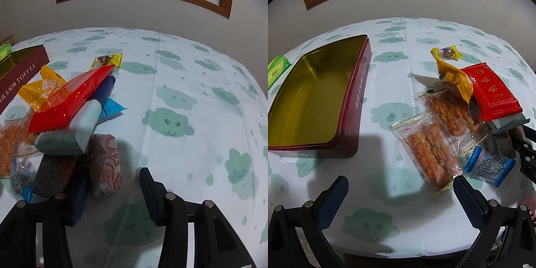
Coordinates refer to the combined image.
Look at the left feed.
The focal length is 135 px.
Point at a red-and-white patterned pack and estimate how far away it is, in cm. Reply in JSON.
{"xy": [106, 165], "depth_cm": 10.6}
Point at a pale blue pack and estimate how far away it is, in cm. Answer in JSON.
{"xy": [71, 134], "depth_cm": 8.5}
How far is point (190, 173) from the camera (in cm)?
12.3
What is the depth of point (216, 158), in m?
0.128
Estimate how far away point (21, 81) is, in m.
0.216
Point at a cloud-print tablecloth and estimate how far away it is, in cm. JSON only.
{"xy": [194, 114], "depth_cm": 16.4}
